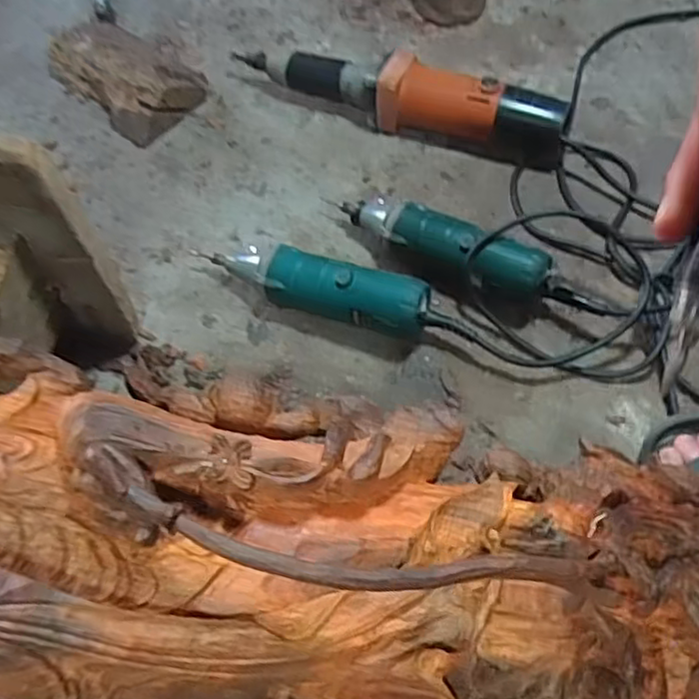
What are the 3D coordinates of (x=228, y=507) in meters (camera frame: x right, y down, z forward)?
(-0.052, 0.067, 0.286)

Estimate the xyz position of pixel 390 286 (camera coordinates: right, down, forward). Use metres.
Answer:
(0.035, -0.054, 0.571)

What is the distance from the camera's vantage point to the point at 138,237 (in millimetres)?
694

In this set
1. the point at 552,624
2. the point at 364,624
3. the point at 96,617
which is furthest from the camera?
the point at 552,624

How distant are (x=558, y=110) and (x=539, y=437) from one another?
340mm

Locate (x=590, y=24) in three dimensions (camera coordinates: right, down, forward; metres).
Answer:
(0.297, -0.401, 0.827)

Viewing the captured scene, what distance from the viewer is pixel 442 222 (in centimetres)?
61.1

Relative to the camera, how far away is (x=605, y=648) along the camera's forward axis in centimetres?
29.8

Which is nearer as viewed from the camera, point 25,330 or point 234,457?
point 234,457

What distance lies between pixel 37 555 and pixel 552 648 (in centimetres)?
22.4

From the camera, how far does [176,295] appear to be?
25.64 inches

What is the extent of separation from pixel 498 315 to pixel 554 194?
172 mm

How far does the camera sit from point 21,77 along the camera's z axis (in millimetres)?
857

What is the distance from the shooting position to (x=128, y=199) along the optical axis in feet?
2.381

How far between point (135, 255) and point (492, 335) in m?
0.364

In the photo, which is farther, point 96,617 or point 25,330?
point 25,330

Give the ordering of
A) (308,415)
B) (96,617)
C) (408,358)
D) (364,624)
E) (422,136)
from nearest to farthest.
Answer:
(96,617) < (364,624) < (308,415) < (408,358) < (422,136)

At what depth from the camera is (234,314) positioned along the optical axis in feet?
2.067

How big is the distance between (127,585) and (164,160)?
584 mm

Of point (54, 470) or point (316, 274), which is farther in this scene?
point (316, 274)

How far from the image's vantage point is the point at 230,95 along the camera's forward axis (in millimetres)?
807

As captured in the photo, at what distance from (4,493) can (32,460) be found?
0.018 metres

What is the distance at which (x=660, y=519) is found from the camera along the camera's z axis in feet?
0.944
